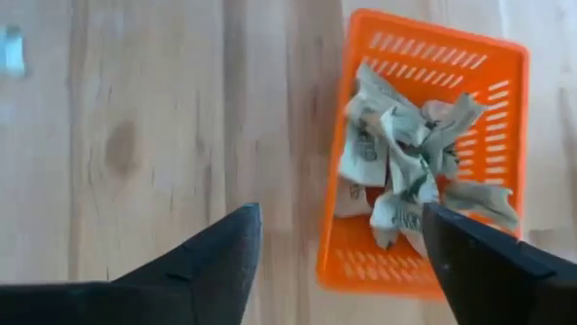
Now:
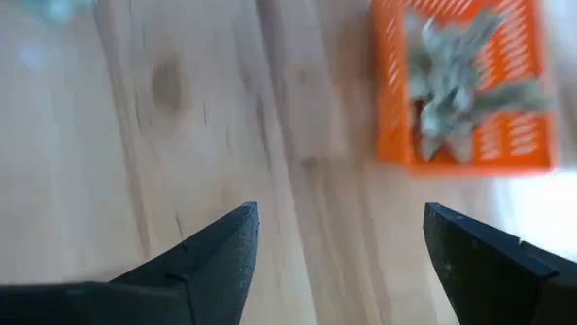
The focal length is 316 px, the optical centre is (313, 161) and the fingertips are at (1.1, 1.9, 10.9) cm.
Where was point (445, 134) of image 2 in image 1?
[402, 227]
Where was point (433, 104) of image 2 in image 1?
[391, 194]
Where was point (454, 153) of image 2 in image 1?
[414, 246]
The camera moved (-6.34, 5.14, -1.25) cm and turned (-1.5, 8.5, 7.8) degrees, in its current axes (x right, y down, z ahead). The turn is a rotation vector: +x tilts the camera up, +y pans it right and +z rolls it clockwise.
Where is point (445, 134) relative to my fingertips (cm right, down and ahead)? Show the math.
Match in image 1: (402, 227)
Lens distortion: small
With the camera's turn undone = (402, 227) rotated by (1.5, -8.5, -7.8) degrees = (360, 207)
Parallax in x = 360 - 445 = -85 px
Pixels from centre = 360 - 313 = 47 px
Depth = (focal length * move right - pixels from centre * move ahead) / parallax = (316 * (-6.34) - 47 * (-1.25)) / (-85) = (-2003.44 - (-58.75)) / (-85) = -1944.69 / (-85) = 22.9 cm
Right of the camera = (x - centre x) * depth / focal length = (445 - 313) * 22.9 / 316 = 9.6 cm
Down from the camera = (y - centre y) * depth / focal length = (134 - 161) * 22.9 / 316 = -2.0 cm
From the fingertips = (right, down, depth) - fingertips = (9.6, -2.0, 22.9) - (1.1, 1.9, 10.9) = (8.5, -3.9, 12.0) cm
Between the fingers? no
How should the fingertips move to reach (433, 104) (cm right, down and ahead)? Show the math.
Match in image 1: (391, 194)
Lens distortion: small
With the camera's turn undone = (391, 194) rotated by (1.5, -8.5, -7.8) degrees = (346, 177)
Parallax in x = 346 - 433 = -87 px
Pixels from centre = 346 - 313 = 33 px
Depth = (focal length * move right - pixels from centre * move ahead) / parallax = (316 * (-6.34) - 33 * (-1.25)) / (-87) = (-2003.44 - (-41.25)) / (-87) = -1962.19 / (-87) = 22.6 cm
Right of the camera = (x - centre x) * depth / focal length = (433 - 313) * 22.6 / 316 = 8.6 cm
Down from the camera = (y - centre y) * depth / focal length = (104 - 161) * 22.6 / 316 = -4.1 cm
From the fingertips = (right, down, depth) - fingertips = (8.6, -4.1, 22.6) - (1.1, 1.9, 10.9) = (7.5, -6.0, 11.7) cm
Between the fingers? no
